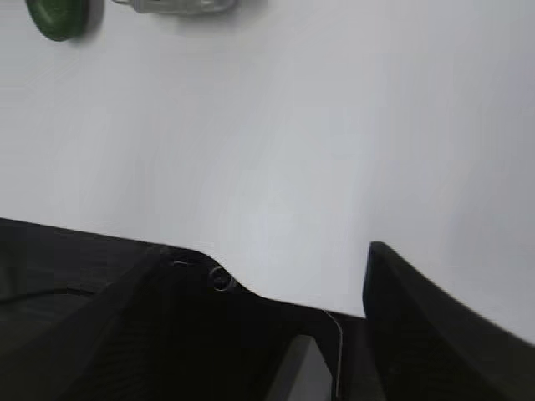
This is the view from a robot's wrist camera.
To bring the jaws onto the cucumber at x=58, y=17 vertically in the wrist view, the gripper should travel 6.0 cm up.
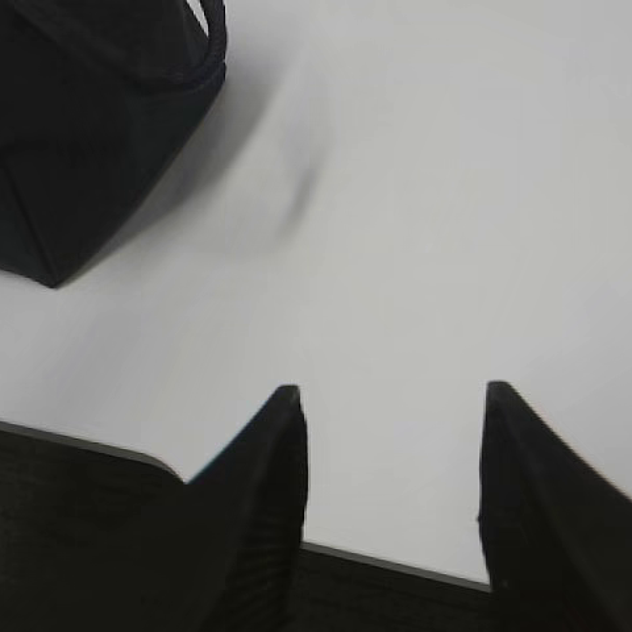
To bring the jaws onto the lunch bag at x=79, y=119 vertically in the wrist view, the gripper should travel 0.8 cm up.
